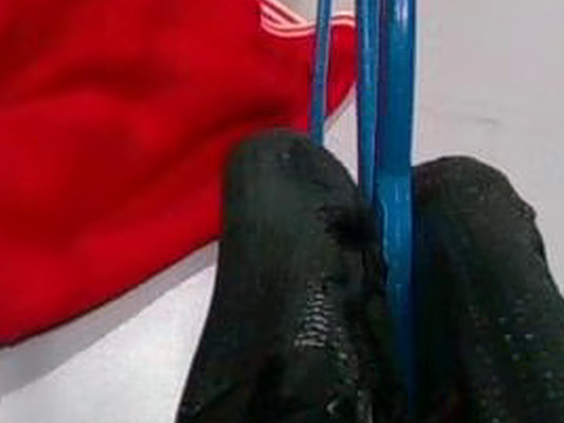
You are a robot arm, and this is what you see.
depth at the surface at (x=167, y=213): 22.6 cm
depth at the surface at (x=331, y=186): 8.1 cm
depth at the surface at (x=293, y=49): 27.9 cm
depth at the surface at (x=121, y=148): 22.5 cm
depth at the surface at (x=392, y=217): 7.8 cm
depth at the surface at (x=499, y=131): 27.3 cm
